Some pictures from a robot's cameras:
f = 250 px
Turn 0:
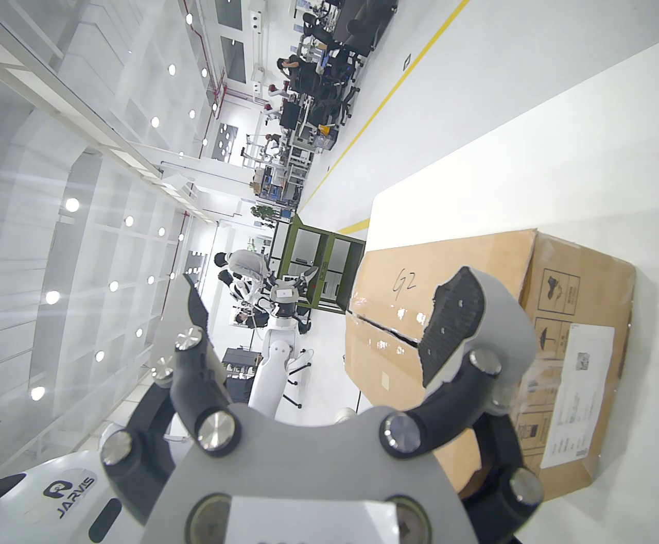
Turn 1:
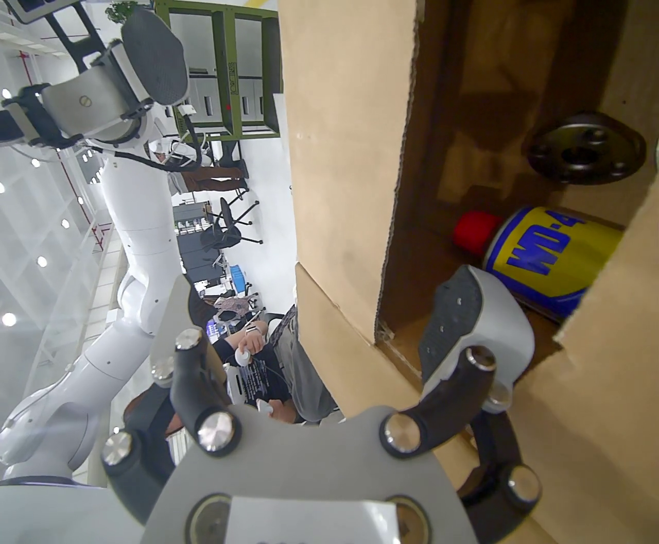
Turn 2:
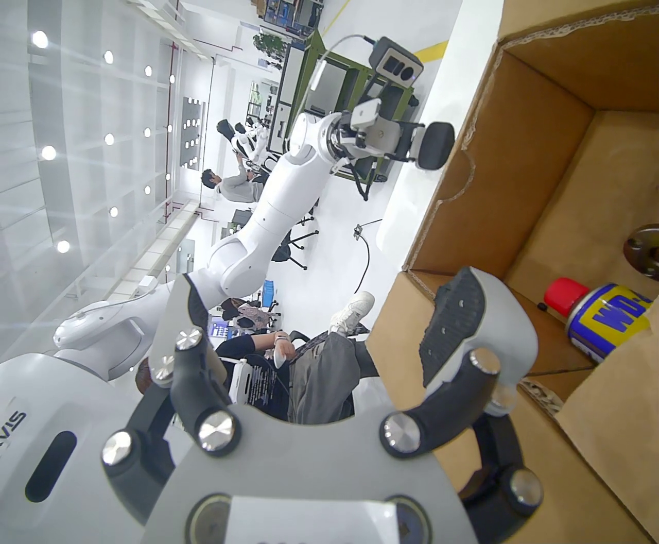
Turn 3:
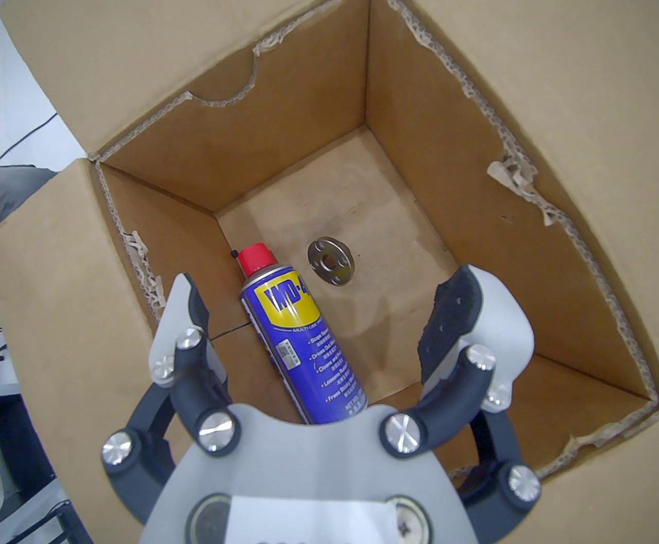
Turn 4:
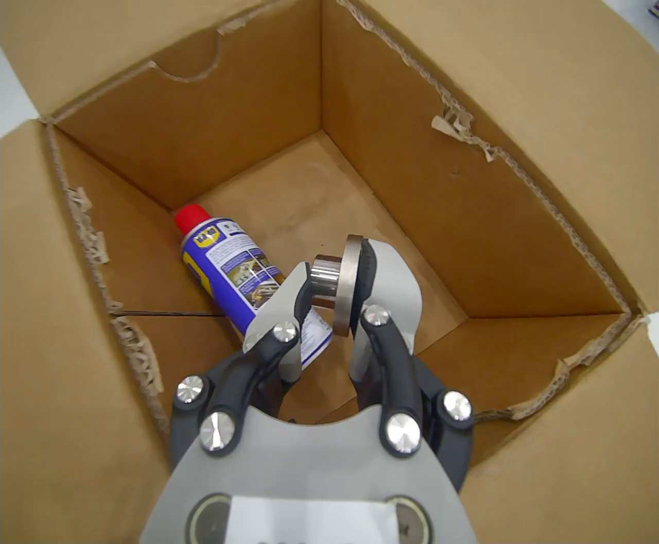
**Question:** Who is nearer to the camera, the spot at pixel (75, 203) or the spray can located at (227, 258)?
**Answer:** The spot at pixel (75, 203)

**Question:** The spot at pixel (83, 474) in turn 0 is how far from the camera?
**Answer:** 324 mm

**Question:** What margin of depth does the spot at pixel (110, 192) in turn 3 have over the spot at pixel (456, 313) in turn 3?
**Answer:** 75 mm

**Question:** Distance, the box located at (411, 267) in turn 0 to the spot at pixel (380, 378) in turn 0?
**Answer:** 166 mm

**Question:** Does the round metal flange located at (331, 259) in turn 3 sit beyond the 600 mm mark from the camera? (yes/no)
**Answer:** No

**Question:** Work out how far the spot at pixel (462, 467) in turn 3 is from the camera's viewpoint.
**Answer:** 144 mm

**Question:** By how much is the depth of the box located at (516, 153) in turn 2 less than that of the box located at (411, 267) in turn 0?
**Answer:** 85 mm

